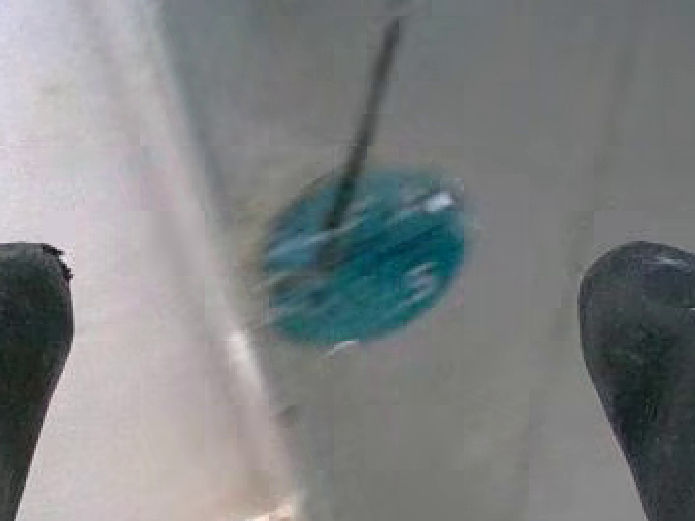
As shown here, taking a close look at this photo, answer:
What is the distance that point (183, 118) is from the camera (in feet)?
0.71

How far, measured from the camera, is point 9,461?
81mm

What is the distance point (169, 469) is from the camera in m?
0.88

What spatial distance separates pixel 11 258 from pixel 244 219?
14.6 cm

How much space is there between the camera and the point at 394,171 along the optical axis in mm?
242

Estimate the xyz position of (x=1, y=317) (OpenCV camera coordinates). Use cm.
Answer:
(-3.4, 0.6, 7.8)

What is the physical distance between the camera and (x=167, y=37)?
207 mm

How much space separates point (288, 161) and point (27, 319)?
150 mm

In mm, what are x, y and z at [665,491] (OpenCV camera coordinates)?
(33, 24, 88)

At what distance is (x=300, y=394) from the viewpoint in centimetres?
27.5

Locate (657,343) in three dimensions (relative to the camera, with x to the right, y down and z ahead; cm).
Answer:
(3.2, 0.9, 8.8)

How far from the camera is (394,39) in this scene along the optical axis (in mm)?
222

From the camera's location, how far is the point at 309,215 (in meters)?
0.24

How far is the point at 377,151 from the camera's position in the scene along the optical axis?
0.24 meters

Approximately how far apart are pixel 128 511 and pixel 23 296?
34.09 inches

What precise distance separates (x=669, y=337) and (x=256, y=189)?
0.524 feet
